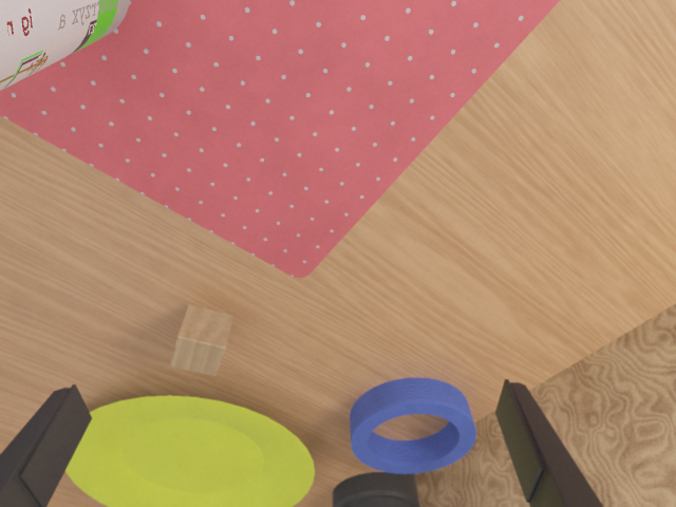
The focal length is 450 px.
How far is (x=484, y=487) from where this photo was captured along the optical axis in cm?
47.9

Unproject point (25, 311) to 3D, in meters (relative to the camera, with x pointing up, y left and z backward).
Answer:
(-0.040, 0.215, -0.313)

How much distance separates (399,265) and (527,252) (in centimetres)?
8.2

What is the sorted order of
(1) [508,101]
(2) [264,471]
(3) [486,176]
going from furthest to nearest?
(2) [264,471]
(3) [486,176]
(1) [508,101]

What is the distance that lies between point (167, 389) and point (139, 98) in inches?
9.26

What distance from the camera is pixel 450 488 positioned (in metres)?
0.511

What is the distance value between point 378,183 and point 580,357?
0.741 ft

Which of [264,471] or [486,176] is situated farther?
[264,471]

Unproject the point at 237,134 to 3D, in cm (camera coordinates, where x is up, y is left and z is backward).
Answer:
(6.3, 5.4, -24.1)

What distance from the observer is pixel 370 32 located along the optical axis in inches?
8.39

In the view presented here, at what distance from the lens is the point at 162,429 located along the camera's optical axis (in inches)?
15.41

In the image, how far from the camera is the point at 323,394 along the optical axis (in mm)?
374

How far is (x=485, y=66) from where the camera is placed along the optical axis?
223mm

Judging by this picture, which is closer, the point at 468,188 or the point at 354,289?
the point at 468,188

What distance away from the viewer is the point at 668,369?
15.78 inches

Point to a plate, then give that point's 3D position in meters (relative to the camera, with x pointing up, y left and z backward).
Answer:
(189, 456), at (-0.187, 0.137, -0.418)

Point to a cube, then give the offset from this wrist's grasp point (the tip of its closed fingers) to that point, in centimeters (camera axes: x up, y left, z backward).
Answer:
(202, 340), offset (-2.4, 7.7, -19.2)

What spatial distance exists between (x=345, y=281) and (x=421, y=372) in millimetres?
113

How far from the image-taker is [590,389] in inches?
17.52
